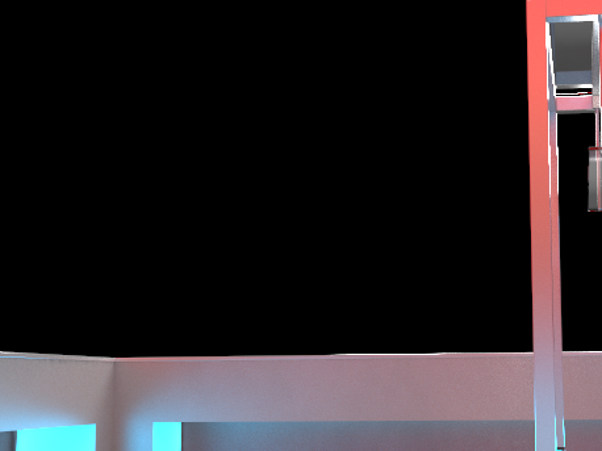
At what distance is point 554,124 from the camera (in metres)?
1.98

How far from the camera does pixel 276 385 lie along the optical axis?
2757mm

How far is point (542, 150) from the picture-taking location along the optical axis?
57.4 inches

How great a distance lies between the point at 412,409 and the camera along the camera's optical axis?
267 cm

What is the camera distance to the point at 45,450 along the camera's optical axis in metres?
2.77

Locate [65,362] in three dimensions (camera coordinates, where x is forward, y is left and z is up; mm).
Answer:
(2599, 506, -297)

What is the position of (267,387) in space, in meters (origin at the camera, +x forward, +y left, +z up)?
(2.76, 0.08, -0.38)

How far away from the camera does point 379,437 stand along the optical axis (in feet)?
9.46

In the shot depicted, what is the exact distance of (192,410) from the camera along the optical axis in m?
2.80

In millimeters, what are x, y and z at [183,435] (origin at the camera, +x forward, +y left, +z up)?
(3003, 294, -533)

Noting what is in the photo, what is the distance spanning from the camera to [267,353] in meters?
3.60

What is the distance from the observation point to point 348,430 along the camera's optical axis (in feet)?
9.52
